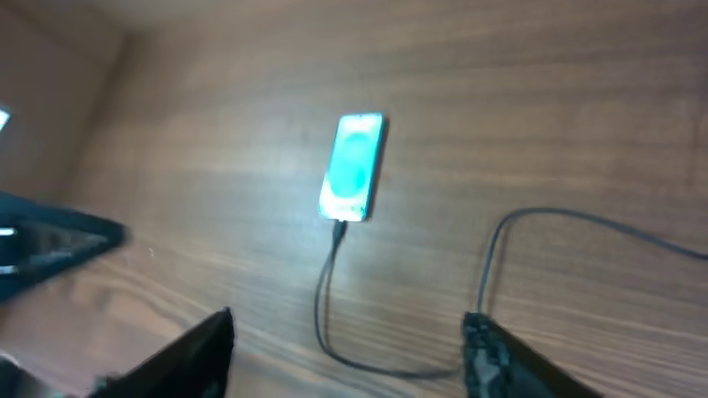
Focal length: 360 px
[request] Looking down the gripper's axis, how far ahead of the tips is the phone at (x=350, y=177)? A rough figure will do. Write numbers in words.
[reply] fourteen inches
[request] Is the pointing axis of your fingers within 2 inches of the phone at (x=350, y=177)? (Y/N)
[reply] N
